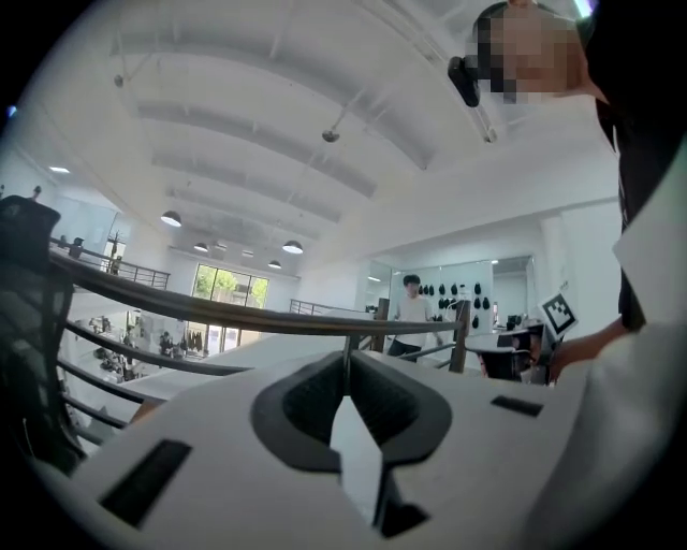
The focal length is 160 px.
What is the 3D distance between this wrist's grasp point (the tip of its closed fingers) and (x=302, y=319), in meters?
0.534

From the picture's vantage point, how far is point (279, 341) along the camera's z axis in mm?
1822

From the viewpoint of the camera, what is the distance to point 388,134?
1962 millimetres

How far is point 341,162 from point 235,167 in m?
2.586

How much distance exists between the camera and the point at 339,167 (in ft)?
9.887

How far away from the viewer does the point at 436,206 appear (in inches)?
86.75

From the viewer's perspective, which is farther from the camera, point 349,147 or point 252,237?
point 252,237

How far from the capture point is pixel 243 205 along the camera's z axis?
4.336 metres

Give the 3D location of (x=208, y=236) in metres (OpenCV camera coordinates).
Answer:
(-5.350, -1.391, 5.229)

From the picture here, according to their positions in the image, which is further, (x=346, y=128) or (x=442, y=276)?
(x=442, y=276)

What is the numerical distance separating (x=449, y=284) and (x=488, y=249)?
124.1 centimetres

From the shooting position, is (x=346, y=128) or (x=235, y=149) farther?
(x=235, y=149)

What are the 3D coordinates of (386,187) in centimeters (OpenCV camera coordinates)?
(95.7, -188.1, 328.8)

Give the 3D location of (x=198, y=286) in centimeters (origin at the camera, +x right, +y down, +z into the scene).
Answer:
(-593.6, 58.7, 524.6)

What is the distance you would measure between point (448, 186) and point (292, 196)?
360.0cm

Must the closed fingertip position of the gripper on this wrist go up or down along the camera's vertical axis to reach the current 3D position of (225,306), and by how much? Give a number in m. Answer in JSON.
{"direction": "down", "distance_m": 0.061}

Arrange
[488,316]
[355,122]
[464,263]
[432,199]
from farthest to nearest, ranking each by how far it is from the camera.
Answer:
[464,263] → [488,316] → [432,199] → [355,122]

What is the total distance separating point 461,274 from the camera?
3370 millimetres

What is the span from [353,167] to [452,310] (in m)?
3.911

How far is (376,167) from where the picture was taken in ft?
9.325

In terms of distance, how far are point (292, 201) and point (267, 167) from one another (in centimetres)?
114.1

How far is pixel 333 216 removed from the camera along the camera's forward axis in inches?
183.97

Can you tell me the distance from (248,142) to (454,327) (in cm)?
441.3

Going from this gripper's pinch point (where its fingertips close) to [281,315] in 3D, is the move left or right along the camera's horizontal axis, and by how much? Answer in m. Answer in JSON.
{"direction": "left", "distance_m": 0.238}

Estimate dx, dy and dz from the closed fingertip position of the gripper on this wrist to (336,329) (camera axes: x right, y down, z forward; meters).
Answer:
(-0.040, 0.194, 0.562)

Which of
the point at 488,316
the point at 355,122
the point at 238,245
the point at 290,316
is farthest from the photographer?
the point at 238,245

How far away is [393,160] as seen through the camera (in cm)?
257.7
